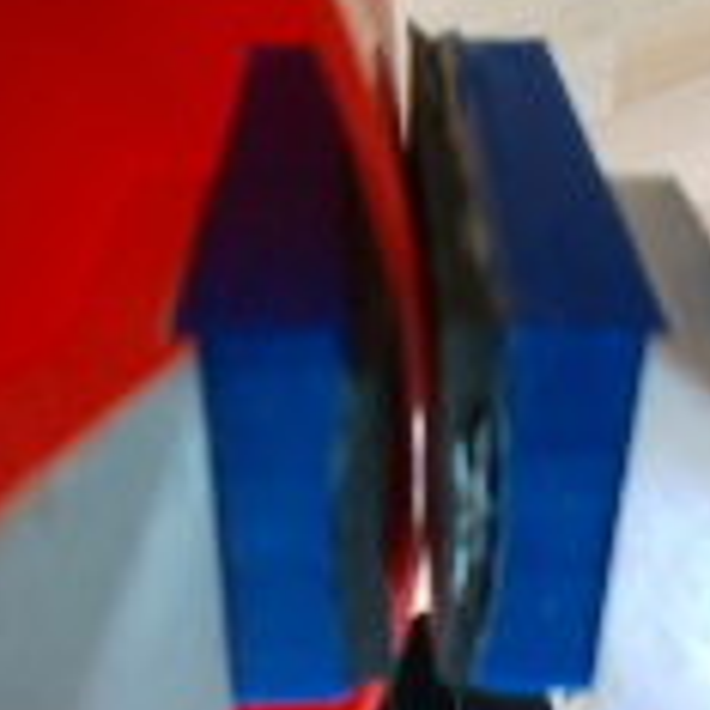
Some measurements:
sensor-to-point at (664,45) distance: 371 mm
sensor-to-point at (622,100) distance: 386 mm
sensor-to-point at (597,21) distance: 360 mm
